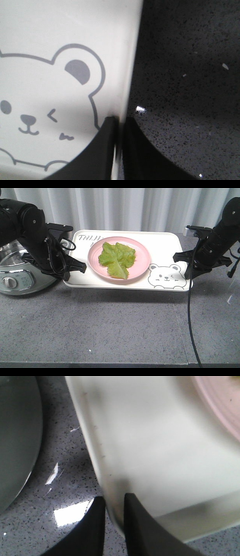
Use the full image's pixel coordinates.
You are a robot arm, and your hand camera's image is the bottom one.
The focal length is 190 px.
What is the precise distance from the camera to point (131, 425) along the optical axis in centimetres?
13.4

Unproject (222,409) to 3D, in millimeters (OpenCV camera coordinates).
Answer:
(74, -41, 142)

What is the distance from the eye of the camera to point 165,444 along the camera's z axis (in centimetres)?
13.6

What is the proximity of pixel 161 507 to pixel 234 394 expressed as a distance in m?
0.100

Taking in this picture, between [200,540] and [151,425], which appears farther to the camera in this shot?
[200,540]

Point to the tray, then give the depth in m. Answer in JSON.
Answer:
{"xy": [149, 443], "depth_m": 0.134}

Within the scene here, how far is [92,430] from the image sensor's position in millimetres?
130

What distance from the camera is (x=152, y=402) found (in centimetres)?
13.7

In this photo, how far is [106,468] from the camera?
0.429ft

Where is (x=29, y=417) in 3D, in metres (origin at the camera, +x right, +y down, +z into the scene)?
(-0.095, -0.051, 0.198)

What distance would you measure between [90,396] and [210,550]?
207 mm

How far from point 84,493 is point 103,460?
10.2 centimetres

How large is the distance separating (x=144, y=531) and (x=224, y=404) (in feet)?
0.385

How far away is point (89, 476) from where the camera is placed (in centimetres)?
22.1

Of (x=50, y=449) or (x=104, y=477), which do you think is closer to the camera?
(x=104, y=477)

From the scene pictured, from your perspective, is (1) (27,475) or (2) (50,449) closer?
(1) (27,475)

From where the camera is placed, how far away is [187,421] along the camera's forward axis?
0.454 feet

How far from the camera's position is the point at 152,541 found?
0.234 ft
